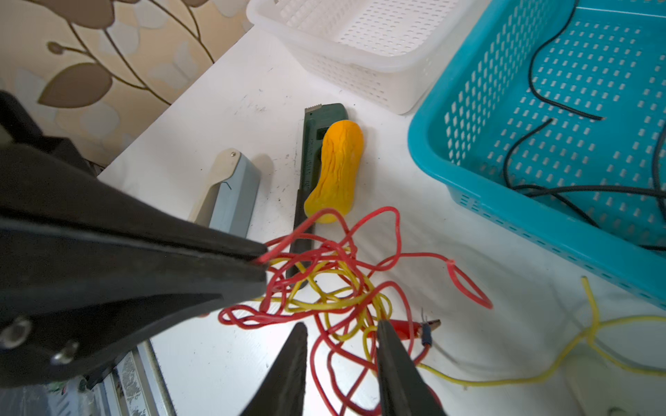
Q1. Say how the jaws should travel, in their own frame, to arrive at the teal basket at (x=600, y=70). Write numbers in words.
A1. Two hundred seventy-eight millimetres right; ninety-four millimetres up; two hundred fifteen millimetres forward

